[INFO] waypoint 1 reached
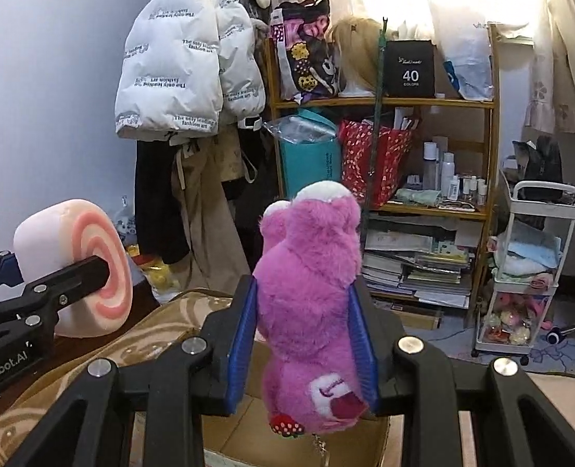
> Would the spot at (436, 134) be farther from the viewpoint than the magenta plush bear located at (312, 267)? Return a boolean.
True
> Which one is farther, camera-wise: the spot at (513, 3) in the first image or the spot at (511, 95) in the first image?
spot at (511, 95) in the first image
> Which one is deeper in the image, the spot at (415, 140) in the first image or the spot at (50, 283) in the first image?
spot at (415, 140) in the first image
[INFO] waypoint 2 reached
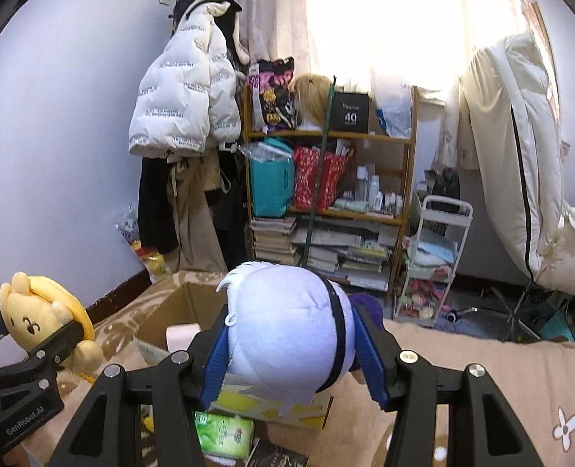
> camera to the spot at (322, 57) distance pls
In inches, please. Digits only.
35.7
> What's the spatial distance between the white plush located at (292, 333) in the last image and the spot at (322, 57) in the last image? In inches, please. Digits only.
47.0
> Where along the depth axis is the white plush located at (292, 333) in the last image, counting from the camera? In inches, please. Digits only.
3.5
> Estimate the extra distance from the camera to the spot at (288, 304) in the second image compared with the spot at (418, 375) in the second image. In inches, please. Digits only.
1.4
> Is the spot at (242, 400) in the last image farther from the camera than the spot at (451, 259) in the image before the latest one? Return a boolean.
False
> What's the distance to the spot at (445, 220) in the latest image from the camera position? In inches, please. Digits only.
27.3
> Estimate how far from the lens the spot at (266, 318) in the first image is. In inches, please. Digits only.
4.4
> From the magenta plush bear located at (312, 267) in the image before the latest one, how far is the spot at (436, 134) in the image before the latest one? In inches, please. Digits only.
43.0
